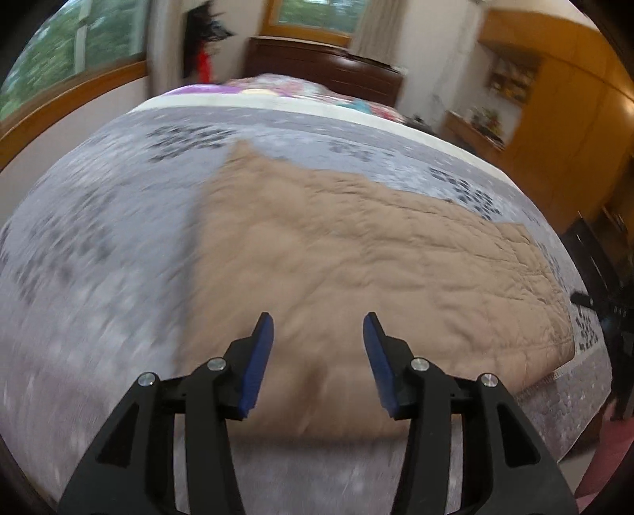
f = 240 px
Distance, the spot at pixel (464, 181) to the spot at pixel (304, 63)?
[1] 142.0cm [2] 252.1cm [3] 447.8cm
[2]

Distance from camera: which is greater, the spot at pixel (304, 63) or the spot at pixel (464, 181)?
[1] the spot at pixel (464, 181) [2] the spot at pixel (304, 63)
[2]

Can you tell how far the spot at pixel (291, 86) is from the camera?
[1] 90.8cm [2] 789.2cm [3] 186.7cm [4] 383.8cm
[3]

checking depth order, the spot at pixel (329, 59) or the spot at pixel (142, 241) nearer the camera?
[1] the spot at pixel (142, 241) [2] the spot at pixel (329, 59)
[1]

